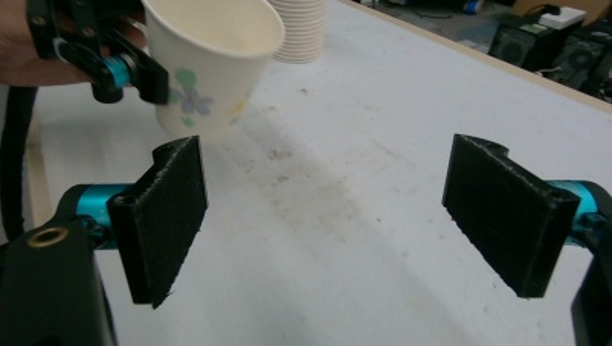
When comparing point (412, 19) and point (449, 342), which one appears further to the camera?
point (412, 19)

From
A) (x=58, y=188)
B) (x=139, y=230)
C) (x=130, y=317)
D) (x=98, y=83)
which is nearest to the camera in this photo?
(x=139, y=230)

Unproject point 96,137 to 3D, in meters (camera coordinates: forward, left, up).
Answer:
(0.307, 0.197, 0.033)

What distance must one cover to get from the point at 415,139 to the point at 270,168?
14.1cm

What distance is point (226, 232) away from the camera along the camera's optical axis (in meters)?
0.232

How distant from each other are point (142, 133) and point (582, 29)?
5.790 ft

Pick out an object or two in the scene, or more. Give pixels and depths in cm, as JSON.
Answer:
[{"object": "cup", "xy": [209, 63], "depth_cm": 15.7}]

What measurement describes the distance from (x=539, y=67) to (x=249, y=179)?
1.627 m

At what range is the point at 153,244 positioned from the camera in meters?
0.068

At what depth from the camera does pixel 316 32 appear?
417 mm

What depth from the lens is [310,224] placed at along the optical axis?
0.239 meters

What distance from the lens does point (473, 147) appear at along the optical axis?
0.095m

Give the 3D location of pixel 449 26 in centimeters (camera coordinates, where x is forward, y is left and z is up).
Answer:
(242.1, -104.3, 106.6)

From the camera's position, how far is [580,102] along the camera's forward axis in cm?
37.2

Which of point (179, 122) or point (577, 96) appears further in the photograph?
point (577, 96)

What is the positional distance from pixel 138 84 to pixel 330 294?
0.531ft

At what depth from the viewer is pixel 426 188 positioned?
10.60 inches

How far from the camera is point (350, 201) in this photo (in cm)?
25.6
